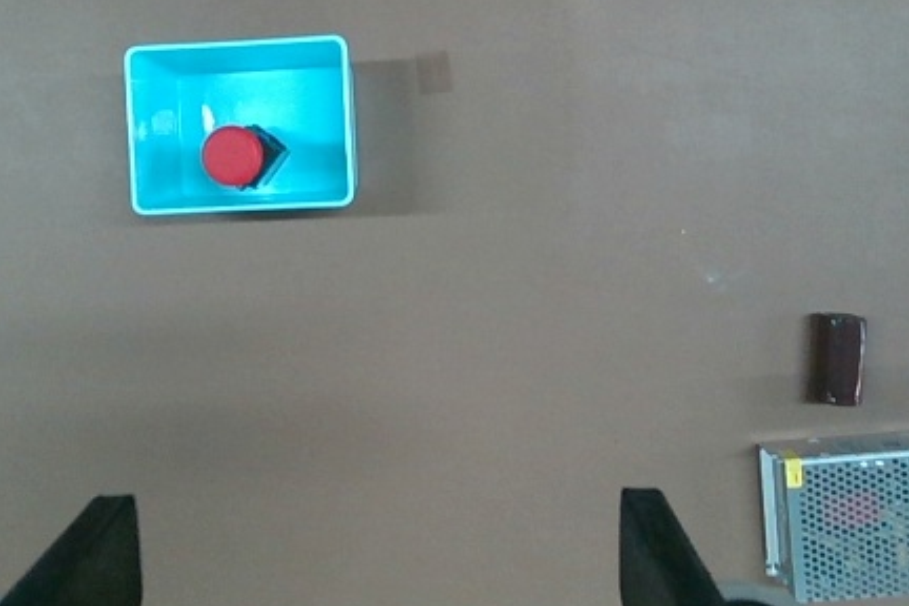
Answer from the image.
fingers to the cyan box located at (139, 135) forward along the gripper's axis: 37.3 cm
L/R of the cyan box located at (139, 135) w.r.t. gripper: left
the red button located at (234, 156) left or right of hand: left
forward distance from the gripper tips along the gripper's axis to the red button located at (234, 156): 35.1 cm
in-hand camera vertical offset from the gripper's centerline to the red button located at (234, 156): up 6.0 cm
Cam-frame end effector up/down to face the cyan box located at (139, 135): up
